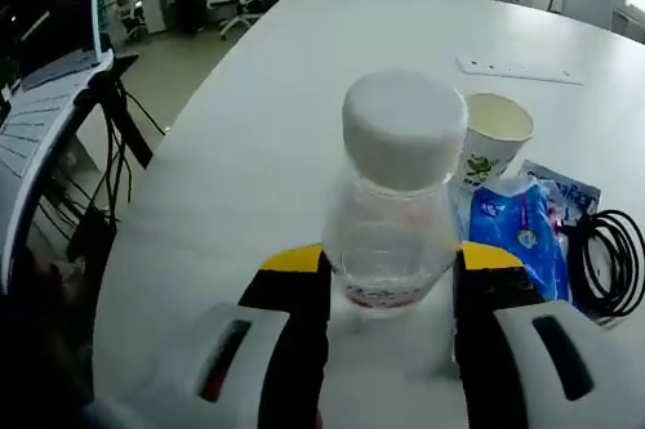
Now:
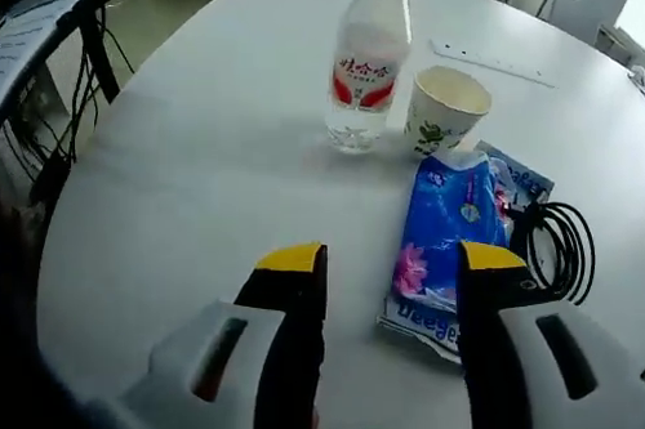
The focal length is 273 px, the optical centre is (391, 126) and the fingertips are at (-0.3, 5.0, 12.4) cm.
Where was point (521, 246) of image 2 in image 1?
[578, 261]
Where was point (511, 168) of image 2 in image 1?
[559, 183]
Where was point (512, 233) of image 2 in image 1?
[568, 249]
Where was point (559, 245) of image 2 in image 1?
[612, 251]
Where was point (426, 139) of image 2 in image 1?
[474, 171]
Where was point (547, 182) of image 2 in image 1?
[594, 190]
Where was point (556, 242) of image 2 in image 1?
[609, 249]
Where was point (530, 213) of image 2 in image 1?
[582, 225]
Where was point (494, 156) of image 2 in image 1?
[543, 177]
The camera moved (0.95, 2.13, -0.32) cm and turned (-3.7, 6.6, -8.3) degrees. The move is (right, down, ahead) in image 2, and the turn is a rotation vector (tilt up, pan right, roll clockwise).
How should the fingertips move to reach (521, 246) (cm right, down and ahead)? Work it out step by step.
Match in image 1: (578, 261)
Lens distortion: too large to triangulate
Depth by eye ≈ 19.8 cm
Right of the camera ≈ 11.2 cm
Down from the camera ≈ 10.3 cm
Offset = (right, down, depth) - fingertips = (11.2, 10.3, 19.8) - (-0.3, 5.0, 12.4) = (11.5, 5.3, 7.4) cm
Would the fingertips close on that exact spot? no
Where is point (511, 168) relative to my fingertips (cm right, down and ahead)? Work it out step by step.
Match in image 1: (559, 183)
Lens distortion: too large to triangulate
Depth by eye ≈ 26.2 cm
Right of the camera ≈ 12.5 cm
Down from the camera ≈ 4.4 cm
Offset = (right, down, depth) - fingertips = (12.5, 4.4, 26.2) - (-0.3, 5.0, 12.4) = (12.8, -0.6, 13.8) cm
Would the fingertips close on that exact spot? no
